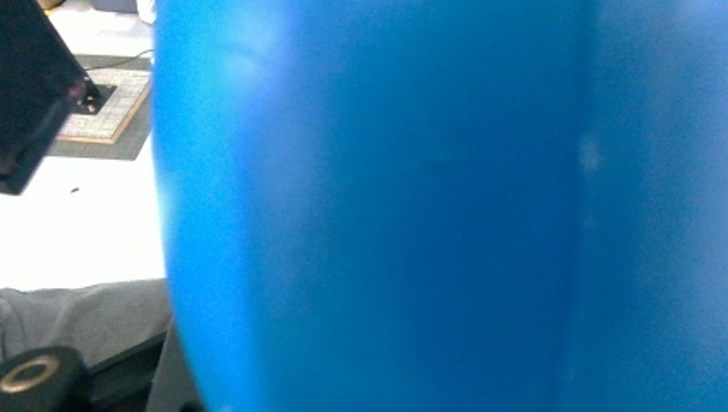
Input: please estimate depth for the spot at (78, 208)
A rough figure will do.
Output: approximately 112 cm
Input: How far from the camera would you say the spot at (62, 272) is? A rough figure will do.
Output: approximately 99 cm
Input: distance the spot at (145, 239) and the spot at (103, 55)
A rough figure will do.
Output: approximately 103 cm
Input: How far does the spot at (150, 254) lie from the point of view of this shot? A rough figure will do.
Output: approximately 104 cm
Input: Tell me the distance from the camera to the spot at (145, 239). A rough figure will do.
Output: approximately 107 cm
Input: Depth difference? the spot at (103, 55) vs. the spot at (121, 277). A rough figure will do.
Output: approximately 60 cm
